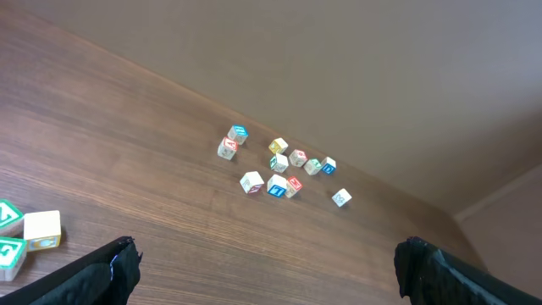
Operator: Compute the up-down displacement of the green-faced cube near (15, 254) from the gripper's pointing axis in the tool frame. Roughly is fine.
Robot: down: 5 inches
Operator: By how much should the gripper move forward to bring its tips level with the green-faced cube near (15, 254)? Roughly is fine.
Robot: 5 inches
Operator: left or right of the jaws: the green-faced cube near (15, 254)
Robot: left
